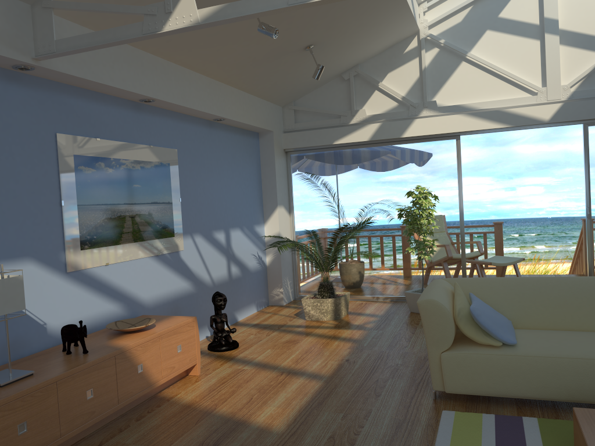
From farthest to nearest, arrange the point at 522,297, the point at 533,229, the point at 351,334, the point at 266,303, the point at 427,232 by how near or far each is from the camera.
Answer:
the point at 533,229 → the point at 266,303 → the point at 427,232 → the point at 351,334 → the point at 522,297

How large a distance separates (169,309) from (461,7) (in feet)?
15.3

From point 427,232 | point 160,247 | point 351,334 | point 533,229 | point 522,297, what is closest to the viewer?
point 522,297

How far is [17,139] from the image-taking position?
316 centimetres

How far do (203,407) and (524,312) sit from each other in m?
2.27

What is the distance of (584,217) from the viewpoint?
37.4 ft

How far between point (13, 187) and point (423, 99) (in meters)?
4.57

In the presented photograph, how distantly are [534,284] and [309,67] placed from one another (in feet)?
11.3

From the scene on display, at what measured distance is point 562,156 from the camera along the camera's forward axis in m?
11.5

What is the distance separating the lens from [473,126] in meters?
5.90

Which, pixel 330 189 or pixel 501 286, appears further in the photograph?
pixel 330 189

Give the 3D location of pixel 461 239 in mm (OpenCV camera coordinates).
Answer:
(1943, 197, 6122)

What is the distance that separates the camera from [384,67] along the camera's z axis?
6.31 m

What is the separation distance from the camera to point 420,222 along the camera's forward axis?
5493mm

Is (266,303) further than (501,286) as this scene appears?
Yes

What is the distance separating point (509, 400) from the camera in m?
3.18

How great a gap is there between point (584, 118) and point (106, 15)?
4.81 meters

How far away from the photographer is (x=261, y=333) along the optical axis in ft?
17.0

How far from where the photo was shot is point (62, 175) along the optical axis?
3473mm

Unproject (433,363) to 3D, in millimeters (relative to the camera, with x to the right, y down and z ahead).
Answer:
(847, 880, 3217)

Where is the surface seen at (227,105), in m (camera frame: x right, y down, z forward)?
(-0.72, -1.22, 5.32)

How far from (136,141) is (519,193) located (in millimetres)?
10026

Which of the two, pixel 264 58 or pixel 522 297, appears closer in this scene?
pixel 522 297
